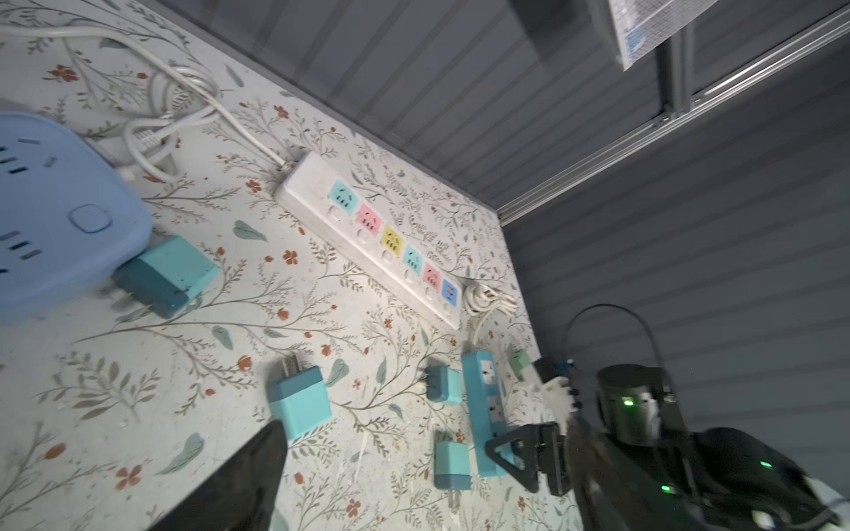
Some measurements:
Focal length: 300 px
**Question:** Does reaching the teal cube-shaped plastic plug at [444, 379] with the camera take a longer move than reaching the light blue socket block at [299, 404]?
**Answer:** Yes.

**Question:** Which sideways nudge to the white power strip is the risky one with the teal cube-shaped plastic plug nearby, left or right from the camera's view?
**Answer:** Right.

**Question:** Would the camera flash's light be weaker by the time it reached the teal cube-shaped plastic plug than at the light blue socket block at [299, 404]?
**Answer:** Yes.

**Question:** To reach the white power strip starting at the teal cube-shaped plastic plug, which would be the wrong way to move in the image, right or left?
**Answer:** Right.

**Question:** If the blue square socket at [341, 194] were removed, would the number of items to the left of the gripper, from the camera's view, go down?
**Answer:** Yes.

